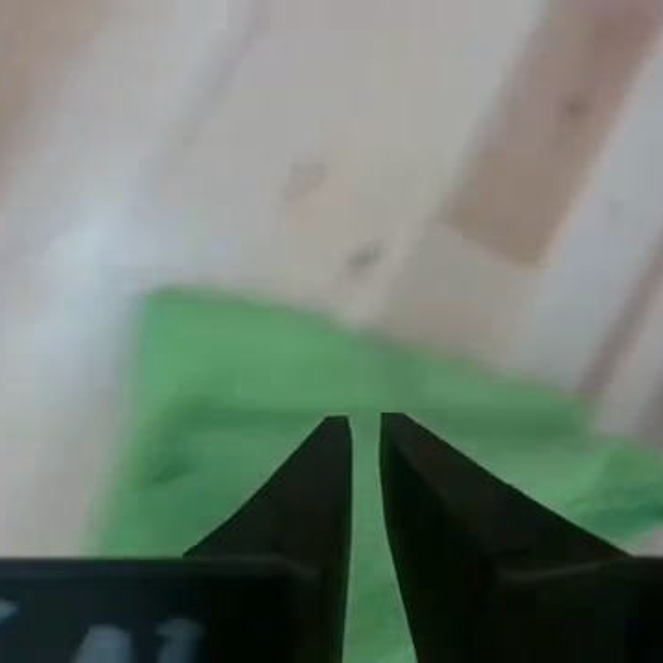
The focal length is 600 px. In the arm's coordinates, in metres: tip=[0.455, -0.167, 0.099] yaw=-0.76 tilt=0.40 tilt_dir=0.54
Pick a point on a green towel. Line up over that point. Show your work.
Green towel: at (249, 367)
Going straight down, the gripper lands at: (304, 406)
Offset right in the picture ≈ -0.019 m
Offset up in the picture ≈ 0.013 m
Picture right, in the arm's axes = (cos(yaw), sin(yaw)) = (cos(-0.76), sin(-0.76)) = (0.725, -0.689)
Picture up, in the arm's axes = (-sin(yaw), cos(yaw)) = (0.689, 0.725)
Move = offset right × picture right + offset up × picture up = -0.019 × (0.725, -0.689) + 0.013 × (0.689, 0.725) = (-0.005, 0.023) m
Goal = tip + move = (0.455, -0.167) + (-0.005, 0.023) = (0.450, -0.144) m
Distance to move = √((-0.005)² + 0.023²) = 0.024 m
Lined up already (within 0.02 m)? 0.024 ≥ 0.02, so no
